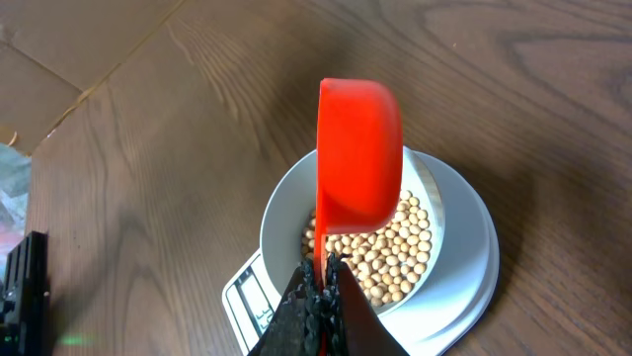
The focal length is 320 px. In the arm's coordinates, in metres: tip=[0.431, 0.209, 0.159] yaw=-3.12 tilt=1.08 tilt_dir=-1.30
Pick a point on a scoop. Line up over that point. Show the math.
Scoop: at (358, 138)
Going straight down, the gripper lands at: (404, 344)
Offset right in the image ≈ 0.022 m (as if seen from straight overhead; perspective puts the point's pixel left of the landing spot)
Offset up in the image ≈ 0.043 m
Image right, in the arm's axes = (cos(yaw), sin(yaw)) = (cos(-3.12), sin(-3.12)) = (-1.000, -0.022)
Image up, in the arm's axes = (-sin(yaw), cos(yaw)) = (0.022, -1.000)
Move = offset right × image right + offset up × image up = 0.022 × (-1.000, -0.022) + 0.043 × (0.022, -1.000) = (-0.021, -0.043) m
Target = tip + move = (0.431, 0.209) + (-0.021, -0.043) = (0.410, 0.166) m
Distance to move = √((-0.021)² + (-0.043)²) = 0.048 m
Lined up already (within 0.02 m)? 0.048 ≥ 0.02, so no
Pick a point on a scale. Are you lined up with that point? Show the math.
Scale: at (429, 322)
Going straight down, the gripper lands at: (404, 344)
Offset right in the image ≈ 0.017 m
Offset up in the image ≈ 0.011 m
Image right, in the arm's axes = (cos(yaw), sin(yaw)) = (cos(-3.12), sin(-3.12)) = (-1.000, -0.022)
Image up, in the arm's axes = (-sin(yaw), cos(yaw)) = (0.022, -1.000)
Move = offset right × image right + offset up × image up = 0.017 × (-1.000, -0.022) + 0.011 × (0.022, -1.000) = (-0.017, -0.011) m
Target = tip + move = (0.431, 0.209) + (-0.017, -0.011) = (0.414, 0.198) m
Distance to move = √((-0.017)² + (-0.011)²) = 0.02025 m
Lined up (within 0.02 m)? 0.02025 ≥ 0.02, so no
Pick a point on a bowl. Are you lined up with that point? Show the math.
Bowl: at (292, 199)
Going straight down, the gripper lands at: (404, 344)
Offset right in the image ≈ -0.060 m
Offset up in the image ≈ 0.095 m
Image right, in the arm's axes = (cos(yaw), sin(yaw)) = (cos(-3.12), sin(-3.12)) = (-1.000, -0.022)
Image up, in the arm's axes = (-sin(yaw), cos(yaw)) = (0.022, -1.000)
Move = offset right × image right + offset up × image up = -0.060 × (-1.000, -0.022) + 0.095 × (0.022, -1.000) = (0.062, -0.094) m
Target = tip + move = (0.431, 0.209) + (0.062, -0.094) = (0.493, 0.115) m
Distance to move = √(0.062² + (-0.094)²) = 0.113 m
Lined up (within 0.02 m)? 0.113 ≥ 0.02, so no
